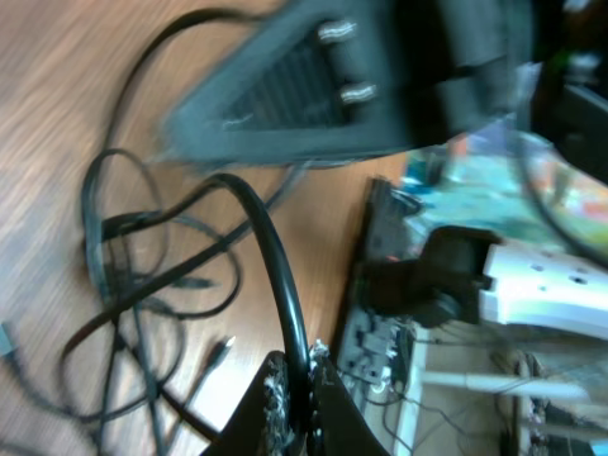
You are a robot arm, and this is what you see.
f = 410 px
more distant: the spot at pixel x=44, y=48 or the spot at pixel x=598, y=228 ... spot at pixel x=598, y=228
measured depth of the spot at pixel x=33, y=39 (mm) ... 331
the spot at pixel x=44, y=48–the spot at pixel x=598, y=228 distance (mm) ... 1439
the spot at pixel x=275, y=262 range from camera (mm) ... 88
the spot at pixel x=271, y=252 depth (mm) ... 90
estimated depth of the spot at pixel x=128, y=383 (mm) ... 329
the spot at pixel x=33, y=39 → the spot at pixel x=271, y=252 length (mm) ... 357
